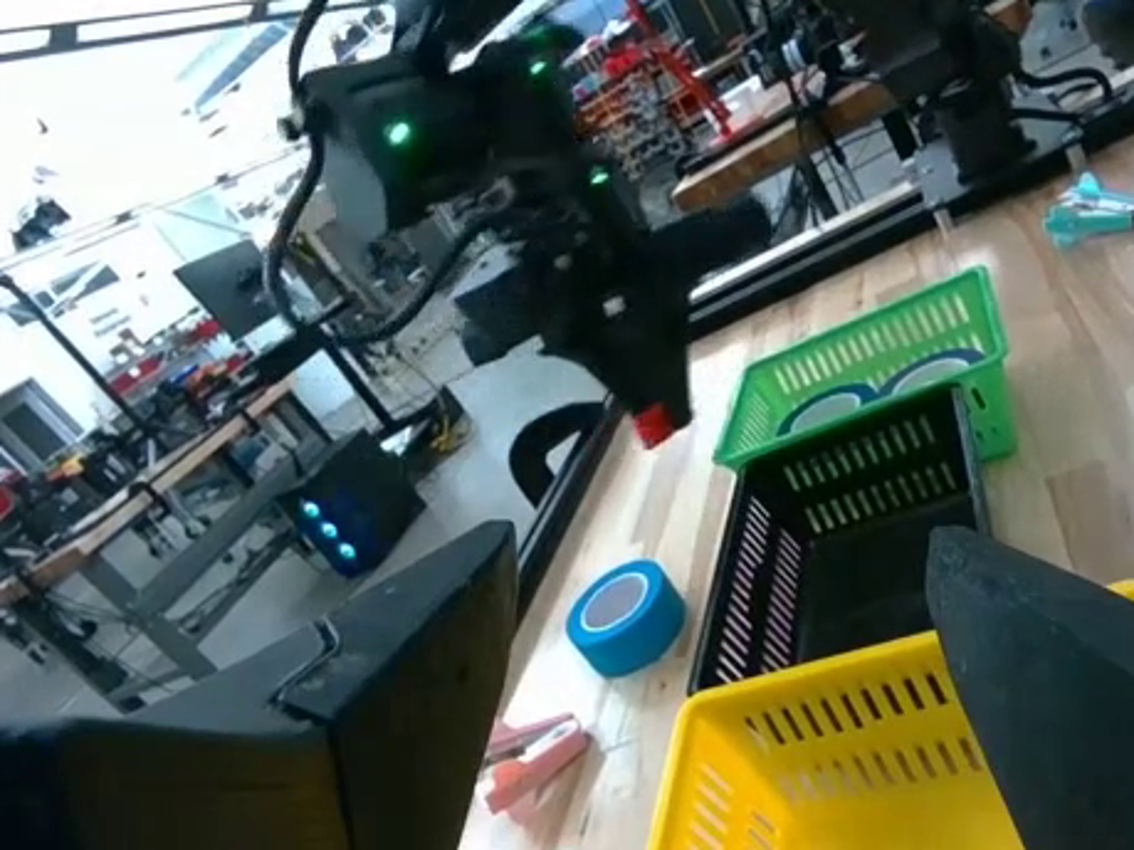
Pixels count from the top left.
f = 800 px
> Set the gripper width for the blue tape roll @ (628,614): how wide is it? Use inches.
2.2 in.
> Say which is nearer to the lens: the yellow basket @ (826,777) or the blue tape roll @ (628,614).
The yellow basket.
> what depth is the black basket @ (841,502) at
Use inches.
15.7 in.
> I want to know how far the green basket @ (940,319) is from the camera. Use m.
0.453 m.
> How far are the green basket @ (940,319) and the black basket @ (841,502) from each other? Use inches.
5.2 in.
